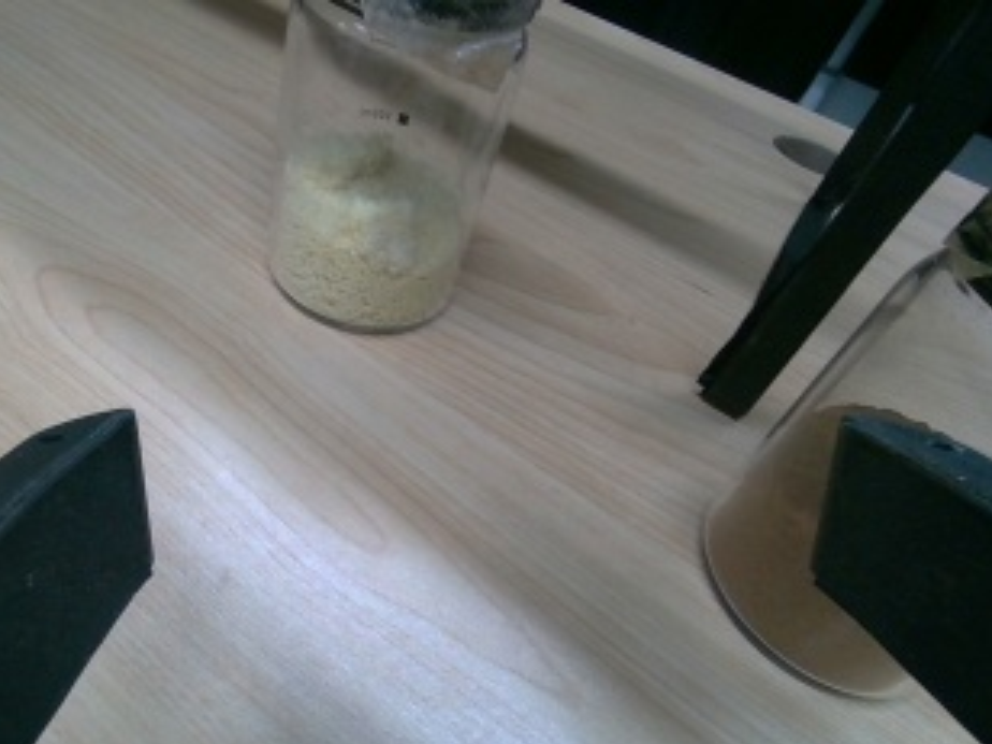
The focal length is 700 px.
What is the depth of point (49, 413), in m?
0.161
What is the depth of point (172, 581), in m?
0.139
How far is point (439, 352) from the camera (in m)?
0.205
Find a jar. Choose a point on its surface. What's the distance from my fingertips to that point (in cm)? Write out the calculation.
Where the fingertips would meet: at (472, 440), depth ≈ 11.2 cm
Jar: at (400, 66), depth ≈ 15.0 cm
Ahead = object depth − fingertip depth = 15.0 − 11.2 = 3.8 cm
Right of the fingertips ≈ -1.2 cm
Down from the fingertips ≈ -7.8 cm
Distance = √(ahead² + right² + down²) = √(3.8² + (-1.2)² + (-7.8)²) = 8.8 cm
